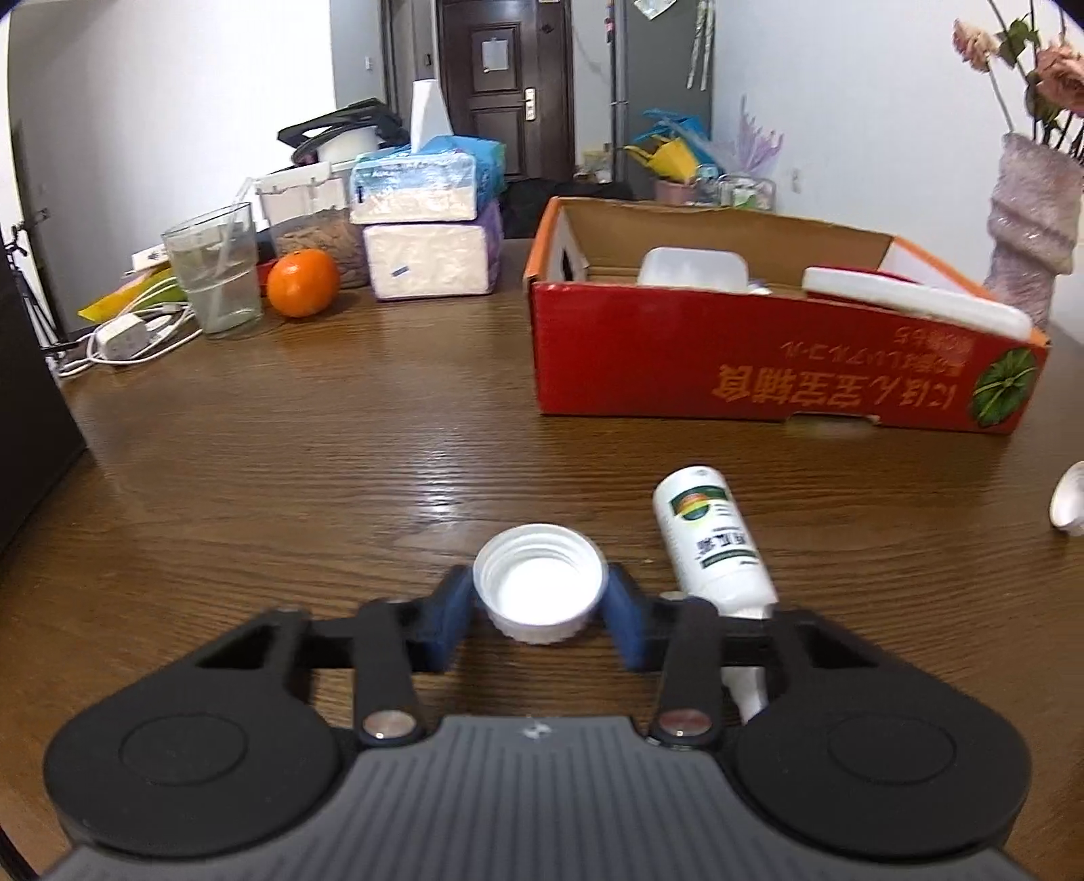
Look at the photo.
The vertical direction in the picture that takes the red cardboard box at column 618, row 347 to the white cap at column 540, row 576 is down.
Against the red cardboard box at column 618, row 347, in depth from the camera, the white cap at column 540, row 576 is closer.
